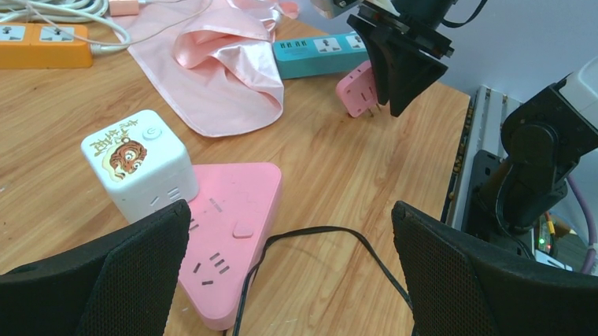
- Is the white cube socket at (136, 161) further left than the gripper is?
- Yes
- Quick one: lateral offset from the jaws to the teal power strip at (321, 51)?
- Right by 3.7 centimetres
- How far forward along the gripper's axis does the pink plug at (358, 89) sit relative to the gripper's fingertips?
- 26.9 centimetres
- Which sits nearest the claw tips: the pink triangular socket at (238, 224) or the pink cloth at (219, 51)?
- The pink triangular socket
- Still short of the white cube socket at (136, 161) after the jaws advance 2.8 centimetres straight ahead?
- Yes
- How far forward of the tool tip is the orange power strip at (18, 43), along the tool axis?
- 25.5 centimetres
